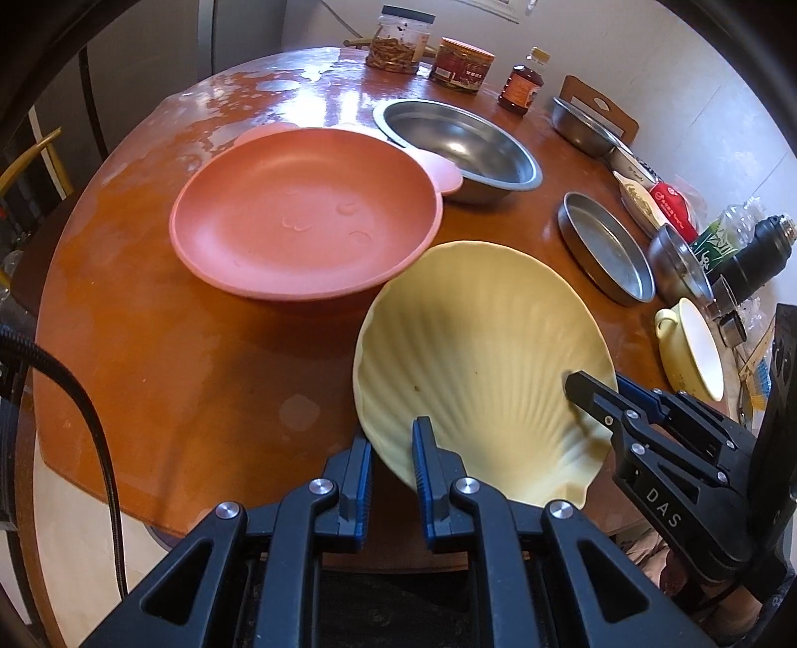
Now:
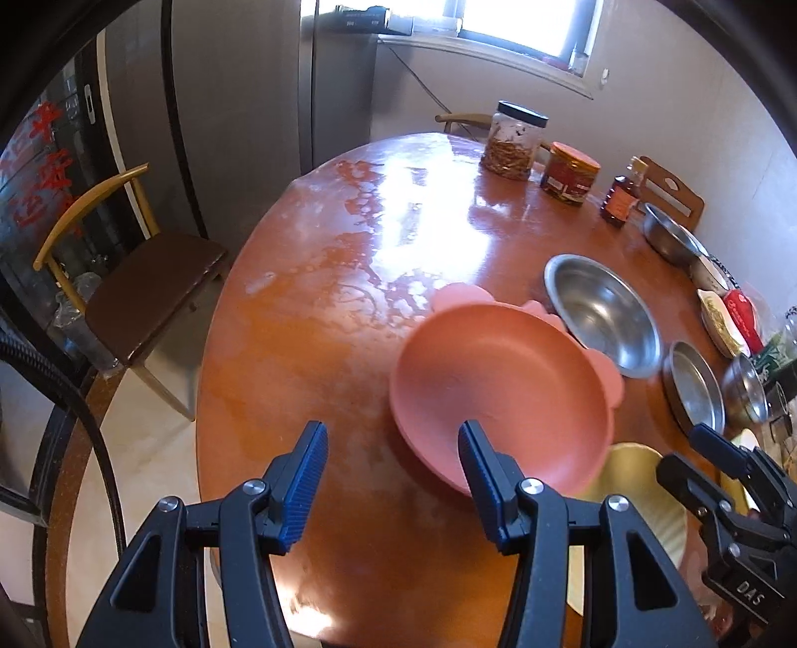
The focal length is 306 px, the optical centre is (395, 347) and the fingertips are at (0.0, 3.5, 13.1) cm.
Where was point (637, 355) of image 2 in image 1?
[507, 179]
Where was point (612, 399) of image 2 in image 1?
[443, 186]
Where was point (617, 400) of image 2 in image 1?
[452, 188]
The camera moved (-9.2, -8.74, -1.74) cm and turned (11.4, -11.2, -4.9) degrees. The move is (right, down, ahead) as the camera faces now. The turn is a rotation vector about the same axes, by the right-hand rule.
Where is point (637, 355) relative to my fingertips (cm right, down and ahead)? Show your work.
Same point in image 1: (507, 179)
Lens distortion: too large to triangulate
Estimated depth ≈ 23.4 cm
Right of the camera ≈ 24.0 cm
Down from the camera ≈ 0.8 cm
Offset = (right, down, depth) - fingertips = (24.0, 0.8, 23.4) - (0.0, 3.5, 13.1) = (24.0, -2.7, 10.3) cm
Would closing now pinch that exact spot? no
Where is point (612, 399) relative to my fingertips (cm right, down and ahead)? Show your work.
Same point in image 1: (443, 186)
Lens distortion: too large to triangulate
Estimated depth ≈ 17.3 cm
Right of the camera ≈ 15.2 cm
Down from the camera ≈ 3.6 cm
Offset = (right, down, depth) - fingertips = (15.2, 3.6, 17.3) - (0.0, 3.5, 13.1) = (15.2, 0.1, 4.2) cm
Would closing now pinch that exact spot? no
